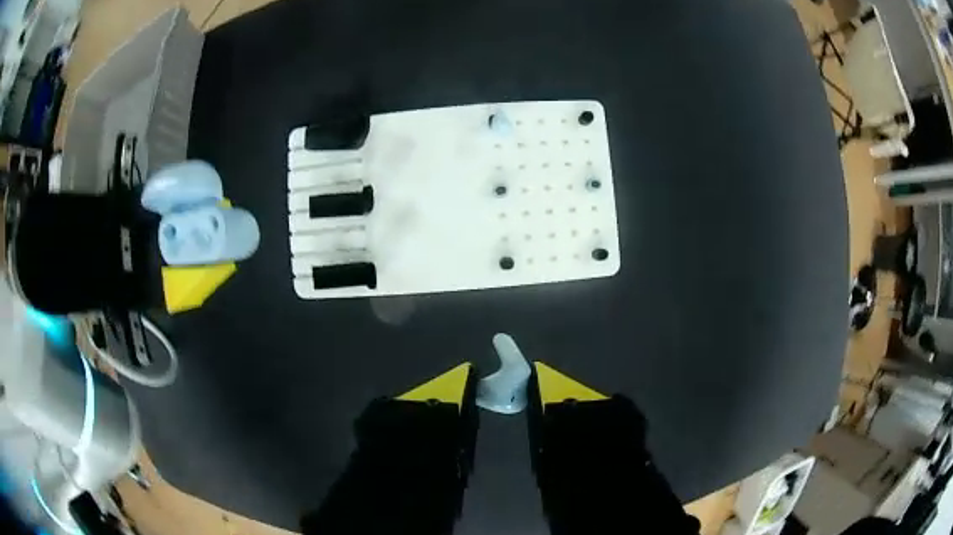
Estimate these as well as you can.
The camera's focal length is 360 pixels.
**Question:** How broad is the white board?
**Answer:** Roughly 15.7cm.

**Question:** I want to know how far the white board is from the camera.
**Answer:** It's roughly 29.4cm from the lens.

